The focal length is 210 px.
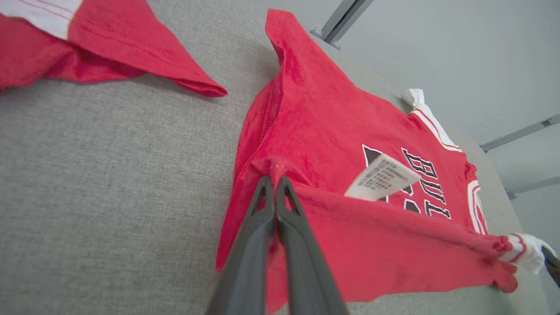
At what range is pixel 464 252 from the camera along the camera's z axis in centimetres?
24.4

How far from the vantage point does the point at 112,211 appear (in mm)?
114

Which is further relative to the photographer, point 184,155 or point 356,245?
point 356,245

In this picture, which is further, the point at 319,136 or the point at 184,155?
the point at 319,136

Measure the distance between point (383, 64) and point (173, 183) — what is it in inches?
30.87

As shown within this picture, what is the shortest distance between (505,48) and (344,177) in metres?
0.85

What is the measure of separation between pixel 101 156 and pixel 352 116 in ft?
0.79

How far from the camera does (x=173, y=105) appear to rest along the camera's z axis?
0.15 metres

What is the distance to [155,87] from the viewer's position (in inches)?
5.99

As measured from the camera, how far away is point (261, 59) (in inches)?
8.87

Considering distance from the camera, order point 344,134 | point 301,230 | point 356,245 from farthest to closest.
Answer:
point 344,134 > point 356,245 > point 301,230

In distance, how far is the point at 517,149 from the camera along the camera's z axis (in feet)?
3.37

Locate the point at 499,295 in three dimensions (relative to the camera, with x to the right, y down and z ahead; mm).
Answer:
(324, 189, 297)

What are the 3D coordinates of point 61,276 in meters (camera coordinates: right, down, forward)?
(-0.104, 0.051, 0.095)

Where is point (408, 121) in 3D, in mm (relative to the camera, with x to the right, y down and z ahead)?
(193, -71, 321)

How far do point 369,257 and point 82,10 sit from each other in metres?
0.26

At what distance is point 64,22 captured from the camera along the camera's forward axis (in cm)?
11.1

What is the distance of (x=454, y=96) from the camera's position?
0.80 m

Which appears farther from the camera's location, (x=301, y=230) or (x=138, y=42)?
(x=138, y=42)

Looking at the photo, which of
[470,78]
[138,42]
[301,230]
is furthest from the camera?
[470,78]

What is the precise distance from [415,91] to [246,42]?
0.30m

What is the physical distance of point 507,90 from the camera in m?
0.76

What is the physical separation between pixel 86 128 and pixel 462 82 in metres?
1.03
